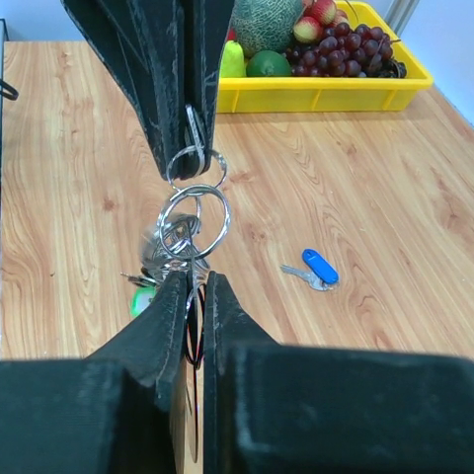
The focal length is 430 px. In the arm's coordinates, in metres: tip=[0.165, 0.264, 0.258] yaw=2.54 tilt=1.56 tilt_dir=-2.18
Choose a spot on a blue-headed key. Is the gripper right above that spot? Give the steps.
Blue-headed key: at (317, 264)
Where the gripper would land: (138, 446)
Gap right in the picture ≈ 0.179 m
Gap up in the picture ≈ 0.186 m
Picture right, in the arm's axes = (cos(yaw), sin(yaw)) = (cos(2.54), sin(2.54)) = (-0.824, 0.566)
Picture up, in the arm's axes = (-sin(yaw), cos(yaw)) = (-0.566, -0.824)
Move = gap right × picture right + gap up × picture up = 0.179 × (-0.824, 0.566) + 0.186 × (-0.566, -0.824) = (-0.253, -0.052) m
New position = tip + move = (0.165, 0.264) + (-0.253, -0.052) = (-0.088, 0.212) m
Distance to move = √((-0.253)² + (-0.052)²) = 0.258 m
Lined up (within 0.02 m)? 0.258 ≥ 0.02, so no
